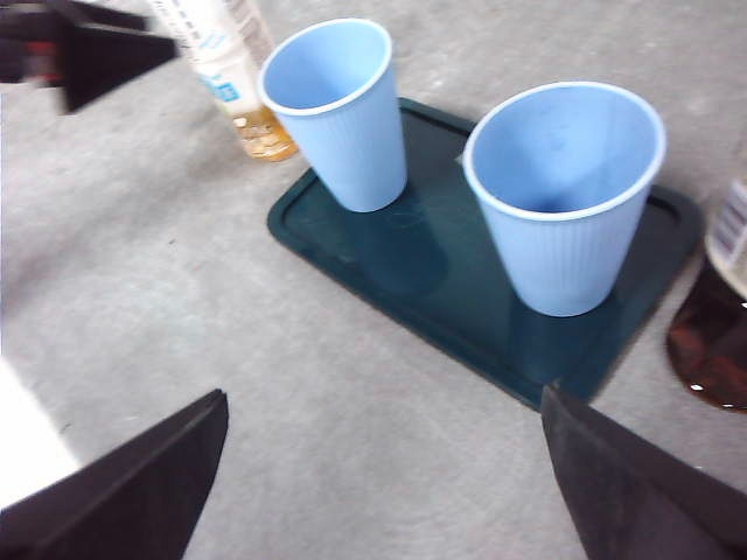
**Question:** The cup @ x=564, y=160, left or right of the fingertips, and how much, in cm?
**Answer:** Right 9.7 centimetres

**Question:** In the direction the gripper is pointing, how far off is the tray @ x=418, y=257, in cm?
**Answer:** 23.2 centimetres

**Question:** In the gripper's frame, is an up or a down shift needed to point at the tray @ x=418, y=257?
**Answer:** Down

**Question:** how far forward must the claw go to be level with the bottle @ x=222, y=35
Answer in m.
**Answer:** 0.285 metres

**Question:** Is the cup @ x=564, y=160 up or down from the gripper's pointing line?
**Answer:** Up

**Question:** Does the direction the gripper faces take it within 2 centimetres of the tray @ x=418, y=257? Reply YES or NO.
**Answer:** NO

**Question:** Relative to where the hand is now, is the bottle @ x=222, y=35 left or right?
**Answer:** Left

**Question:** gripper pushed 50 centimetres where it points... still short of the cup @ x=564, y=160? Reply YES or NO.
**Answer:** NO

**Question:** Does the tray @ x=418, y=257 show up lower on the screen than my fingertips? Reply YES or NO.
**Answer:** NO

